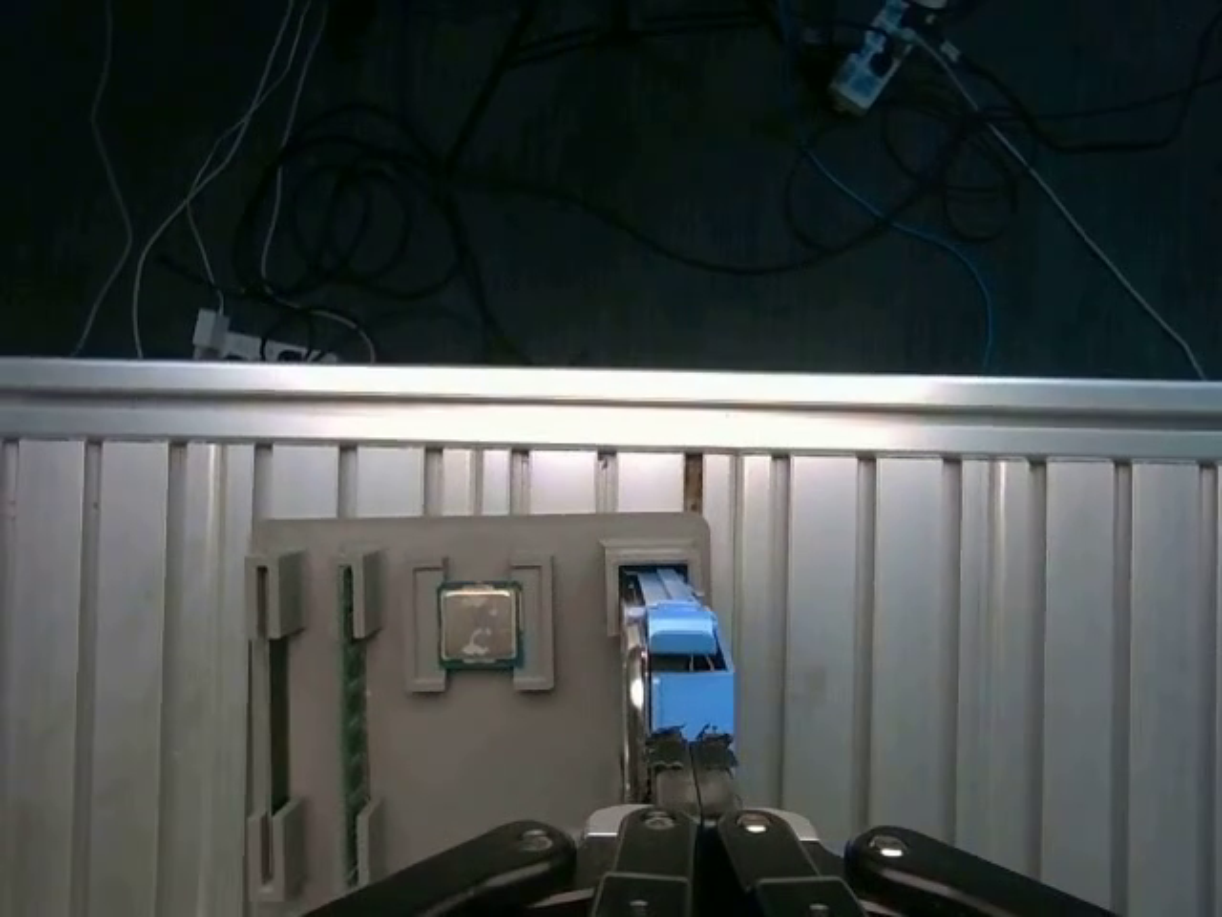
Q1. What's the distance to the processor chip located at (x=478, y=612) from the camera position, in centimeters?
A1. 33 cm

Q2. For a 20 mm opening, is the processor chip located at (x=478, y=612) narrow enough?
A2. No

